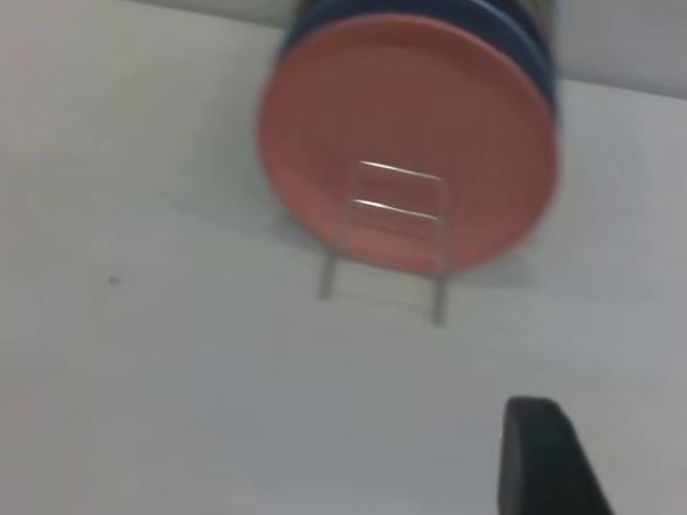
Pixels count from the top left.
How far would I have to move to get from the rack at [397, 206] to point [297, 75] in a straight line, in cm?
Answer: 12.6 centimetres.
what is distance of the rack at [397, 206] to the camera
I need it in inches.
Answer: 22.3 inches.
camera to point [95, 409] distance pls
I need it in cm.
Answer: 49.9 centimetres.
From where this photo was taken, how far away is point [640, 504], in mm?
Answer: 485 millimetres.
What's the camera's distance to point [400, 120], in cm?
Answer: 51.0 centimetres.
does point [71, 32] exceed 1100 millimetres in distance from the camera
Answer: No.
